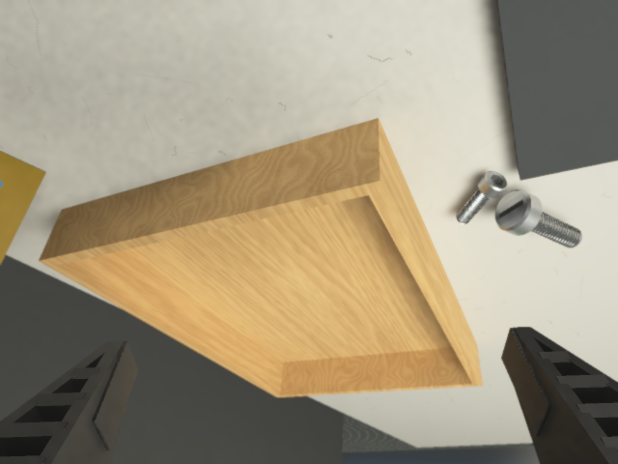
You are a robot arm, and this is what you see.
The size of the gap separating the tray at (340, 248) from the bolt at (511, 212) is 39 millimetres.
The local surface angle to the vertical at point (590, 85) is 90 degrees.
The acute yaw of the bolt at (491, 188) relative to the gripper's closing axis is 75 degrees.
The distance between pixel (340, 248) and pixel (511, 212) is 105 millimetres.
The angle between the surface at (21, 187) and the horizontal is 90 degrees.
